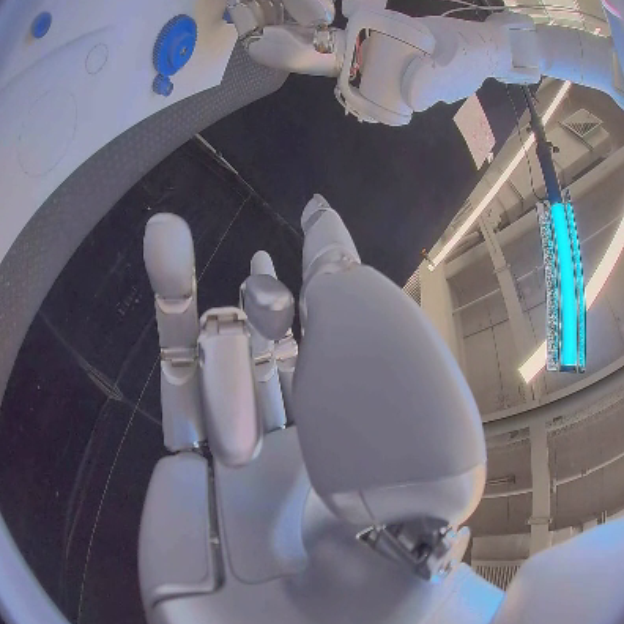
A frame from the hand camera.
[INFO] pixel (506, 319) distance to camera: 209 centimetres
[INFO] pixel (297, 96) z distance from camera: 75 centimetres
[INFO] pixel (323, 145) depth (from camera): 88 centimetres
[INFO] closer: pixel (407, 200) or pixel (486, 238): pixel (407, 200)
